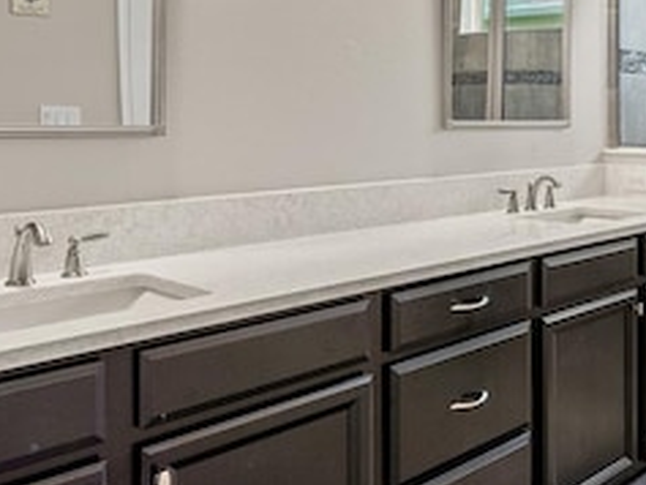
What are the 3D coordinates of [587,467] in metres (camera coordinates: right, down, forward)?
(0.74, 0.62, 2.25)

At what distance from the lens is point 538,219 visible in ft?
8.49

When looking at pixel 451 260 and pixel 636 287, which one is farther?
pixel 636 287

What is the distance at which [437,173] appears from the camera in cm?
258

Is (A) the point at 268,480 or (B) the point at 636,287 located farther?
(B) the point at 636,287

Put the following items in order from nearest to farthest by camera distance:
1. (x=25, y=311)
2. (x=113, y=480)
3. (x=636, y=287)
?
(x=113, y=480) → (x=25, y=311) → (x=636, y=287)

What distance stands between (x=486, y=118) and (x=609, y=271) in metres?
0.74

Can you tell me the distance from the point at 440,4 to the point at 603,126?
104 cm

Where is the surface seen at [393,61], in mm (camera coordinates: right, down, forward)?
(218, -551, 2411)

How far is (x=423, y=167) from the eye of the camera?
2.54m

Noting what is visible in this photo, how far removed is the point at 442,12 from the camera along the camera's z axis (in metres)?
2.51

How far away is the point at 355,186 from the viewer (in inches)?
92.4

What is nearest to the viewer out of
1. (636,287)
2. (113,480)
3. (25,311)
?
(113,480)

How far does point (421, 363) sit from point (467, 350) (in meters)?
0.15

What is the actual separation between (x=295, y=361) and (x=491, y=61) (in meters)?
1.48

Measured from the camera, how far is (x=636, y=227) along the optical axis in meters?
2.29

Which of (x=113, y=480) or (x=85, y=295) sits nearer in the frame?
(x=113, y=480)

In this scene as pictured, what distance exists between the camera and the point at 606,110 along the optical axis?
10.3 feet

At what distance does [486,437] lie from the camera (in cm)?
195

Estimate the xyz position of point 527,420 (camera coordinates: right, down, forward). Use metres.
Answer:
(0.52, 0.45, 2.05)

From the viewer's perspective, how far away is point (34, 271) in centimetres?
185

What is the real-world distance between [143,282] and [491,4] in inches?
59.7

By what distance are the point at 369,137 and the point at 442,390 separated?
852 millimetres
